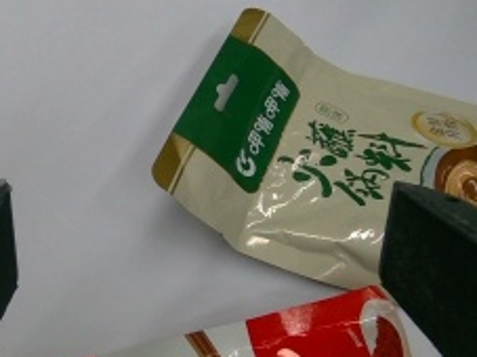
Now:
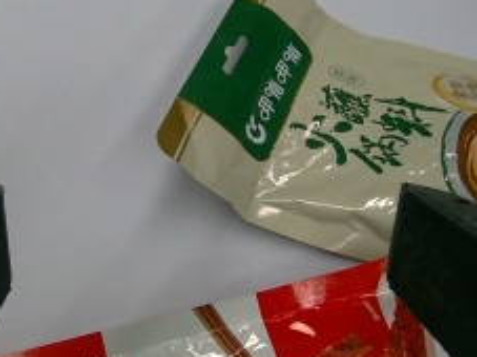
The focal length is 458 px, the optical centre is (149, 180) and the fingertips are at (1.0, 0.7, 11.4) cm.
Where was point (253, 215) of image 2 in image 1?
[242, 245]
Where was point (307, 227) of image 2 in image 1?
[294, 257]
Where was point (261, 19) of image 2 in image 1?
[251, 58]
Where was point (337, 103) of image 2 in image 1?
[322, 138]
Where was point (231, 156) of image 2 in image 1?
[222, 188]
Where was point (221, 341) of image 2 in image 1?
out of view
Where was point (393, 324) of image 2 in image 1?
[375, 351]
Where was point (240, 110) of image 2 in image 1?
[231, 144]
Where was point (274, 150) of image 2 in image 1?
[263, 182]
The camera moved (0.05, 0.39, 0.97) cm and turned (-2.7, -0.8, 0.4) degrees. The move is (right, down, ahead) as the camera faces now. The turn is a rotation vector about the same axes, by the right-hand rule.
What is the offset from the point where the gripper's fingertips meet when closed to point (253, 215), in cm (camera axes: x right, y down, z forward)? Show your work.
Match in image 1: (242, 245)
Lens distortion: small
Corrected for the turn = (242, 245) rotated by (2.7, 0.8, -0.4) degrees = (249, 223)
Parallax in y = 223 - 215 = 8 px, too small to triangulate
Depth by eye ≈ 18.5 cm
Right of the camera = (x - centre x) * depth / focal length = (253 - 149) * 18.5 / 458 = 4.2 cm
Down from the camera = (y - centre y) * depth / focal length = (215 - 180) * 18.5 / 458 = 1.4 cm
From the fingertips = (right, down, depth) - fingertips = (4.2, 1.4, 18.5) - (1.0, 0.7, 11.4) = (3.2, 0.7, 7.1) cm
Would the fingertips close on that exact spot? no
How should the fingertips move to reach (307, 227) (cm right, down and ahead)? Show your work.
Match in image 1: (294, 257)
Lens distortion: small
Corrected for the turn = (294, 257) rotated by (2.7, 0.8, -0.4) degrees = (301, 234)
Parallax in y = 234 - 227 = 7 px, too small to triangulate
Depth by eye ≈ 18.2 cm
Right of the camera = (x - centre x) * depth / focal length = (307 - 149) * 18.2 / 458 = 6.3 cm
Down from the camera = (y - centre y) * depth / focal length = (227 - 180) * 18.2 / 458 = 1.9 cm
From the fingertips = (right, down, depth) - fingertips = (6.3, 1.9, 18.2) - (1.0, 0.7, 11.4) = (5.3, 1.2, 6.8) cm
Would the fingertips close on that exact spot? no
